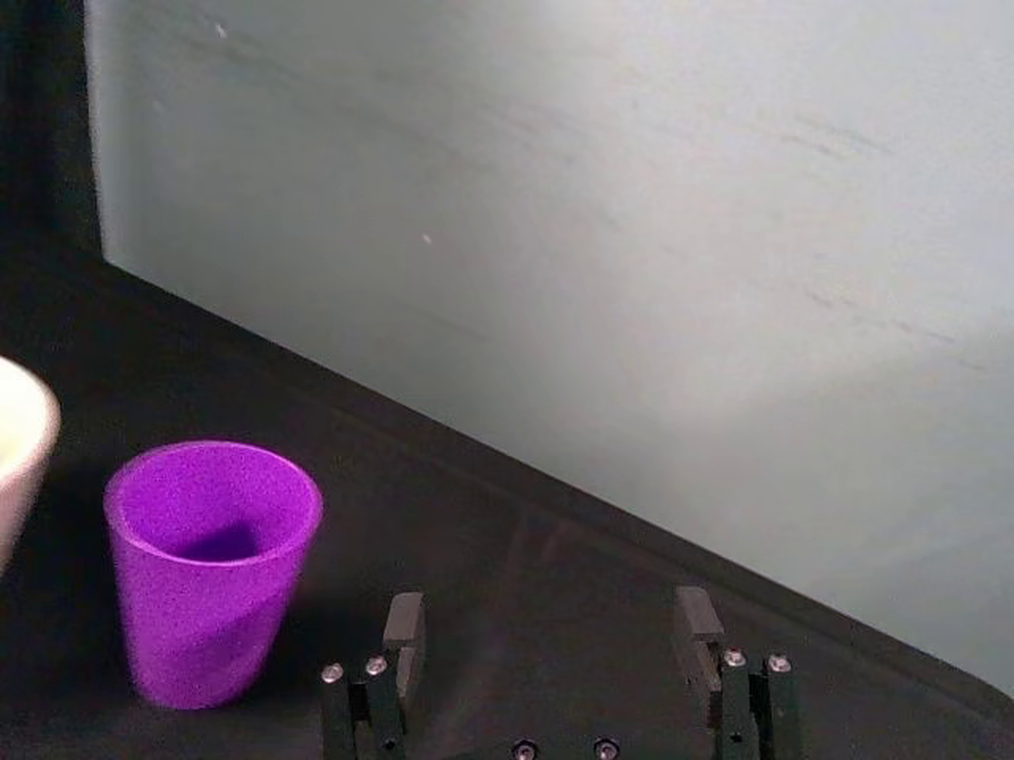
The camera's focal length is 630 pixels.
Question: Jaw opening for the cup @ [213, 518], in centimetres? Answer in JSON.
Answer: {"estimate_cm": 5.9}

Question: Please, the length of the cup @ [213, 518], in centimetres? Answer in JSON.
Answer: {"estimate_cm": 9.7}

